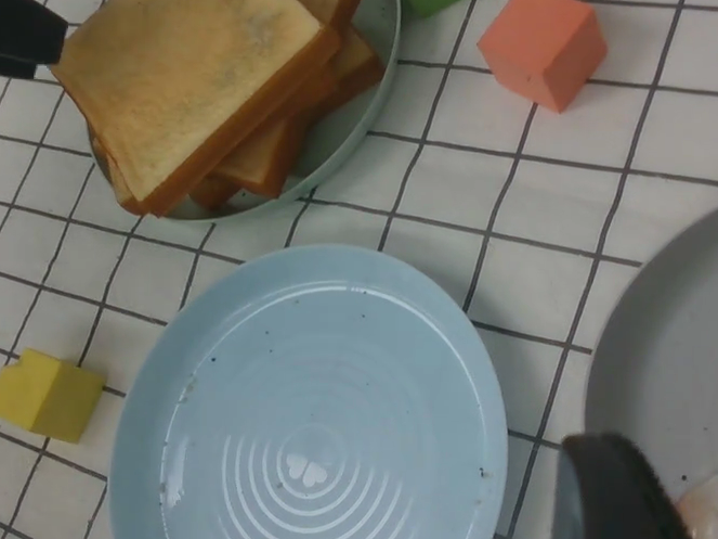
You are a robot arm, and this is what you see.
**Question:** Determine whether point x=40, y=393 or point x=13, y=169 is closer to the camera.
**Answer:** point x=40, y=393

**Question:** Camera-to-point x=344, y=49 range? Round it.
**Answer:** 48 cm

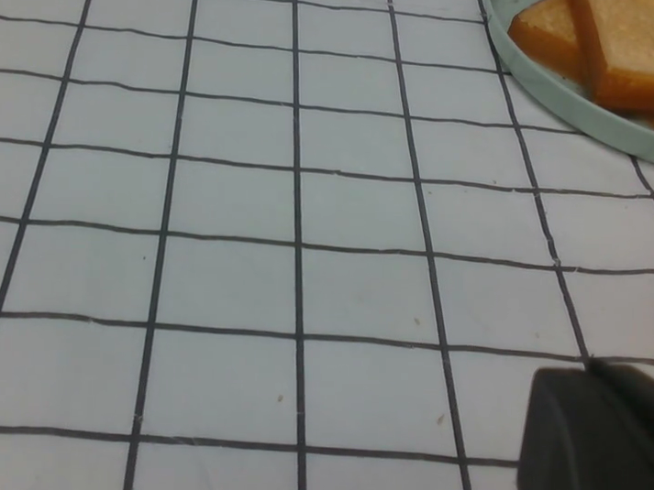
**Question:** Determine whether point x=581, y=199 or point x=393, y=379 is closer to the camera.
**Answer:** point x=393, y=379

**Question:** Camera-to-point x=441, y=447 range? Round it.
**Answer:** 25 cm

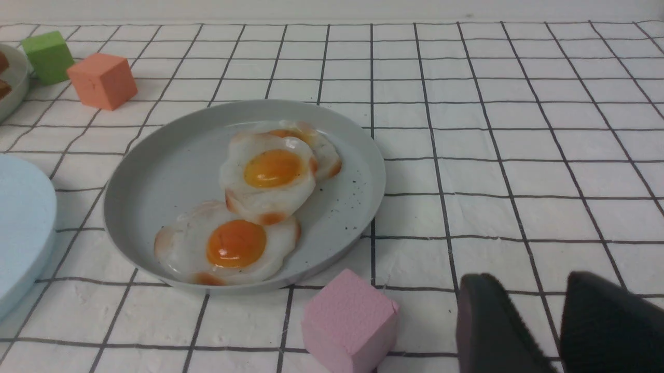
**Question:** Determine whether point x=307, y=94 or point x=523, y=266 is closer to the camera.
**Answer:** point x=523, y=266

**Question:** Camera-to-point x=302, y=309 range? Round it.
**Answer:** 26 cm

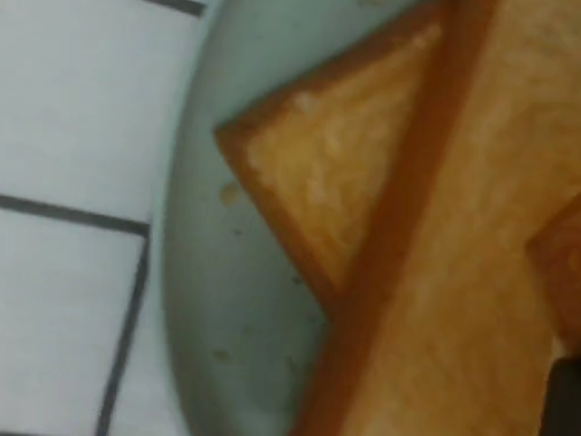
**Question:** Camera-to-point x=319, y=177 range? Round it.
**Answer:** 17 cm

